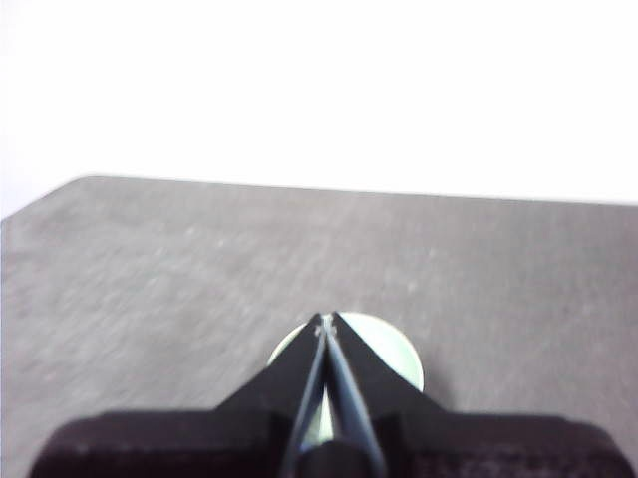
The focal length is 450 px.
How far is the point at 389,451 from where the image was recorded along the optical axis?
0.06 metres

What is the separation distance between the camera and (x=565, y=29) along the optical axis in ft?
2.03

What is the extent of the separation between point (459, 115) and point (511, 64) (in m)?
0.10

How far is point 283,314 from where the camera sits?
586 millimetres

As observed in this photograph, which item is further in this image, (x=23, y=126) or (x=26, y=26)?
(x=23, y=126)

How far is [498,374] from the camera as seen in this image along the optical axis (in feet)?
1.55

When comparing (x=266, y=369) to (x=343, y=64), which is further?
(x=343, y=64)

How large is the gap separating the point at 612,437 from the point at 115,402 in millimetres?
493

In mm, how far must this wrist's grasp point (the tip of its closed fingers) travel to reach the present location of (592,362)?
449

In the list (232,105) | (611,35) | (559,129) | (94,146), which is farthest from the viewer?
(94,146)

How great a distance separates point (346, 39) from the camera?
2.342 feet

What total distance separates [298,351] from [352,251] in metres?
0.59

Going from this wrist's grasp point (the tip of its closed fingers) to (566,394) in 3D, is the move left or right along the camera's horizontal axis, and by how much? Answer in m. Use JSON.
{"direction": "right", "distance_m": 0.235}

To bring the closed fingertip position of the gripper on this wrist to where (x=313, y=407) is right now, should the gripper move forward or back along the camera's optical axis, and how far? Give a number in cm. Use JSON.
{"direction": "back", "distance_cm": 3.0}

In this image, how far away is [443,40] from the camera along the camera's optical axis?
672mm

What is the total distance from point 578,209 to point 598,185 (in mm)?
50

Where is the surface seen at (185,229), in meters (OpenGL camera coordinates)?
(-0.250, 0.014, -0.797)

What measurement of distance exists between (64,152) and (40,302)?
495 millimetres

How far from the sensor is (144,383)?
510 mm

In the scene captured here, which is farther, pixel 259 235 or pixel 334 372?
pixel 259 235

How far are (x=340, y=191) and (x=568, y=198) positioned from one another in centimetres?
39.1

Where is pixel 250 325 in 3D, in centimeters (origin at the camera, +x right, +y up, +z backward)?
(-9.8, -11.3, -57.5)

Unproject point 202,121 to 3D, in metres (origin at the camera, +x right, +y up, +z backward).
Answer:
(-0.242, 0.226, -0.879)

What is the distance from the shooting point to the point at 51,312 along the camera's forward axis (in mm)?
636

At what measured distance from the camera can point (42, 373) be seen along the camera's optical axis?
536 millimetres

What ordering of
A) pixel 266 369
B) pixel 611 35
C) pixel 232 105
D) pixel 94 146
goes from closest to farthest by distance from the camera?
pixel 266 369 → pixel 611 35 → pixel 232 105 → pixel 94 146

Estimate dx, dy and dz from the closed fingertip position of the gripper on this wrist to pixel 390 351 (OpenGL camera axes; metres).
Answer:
(0.058, -0.079, -0.280)
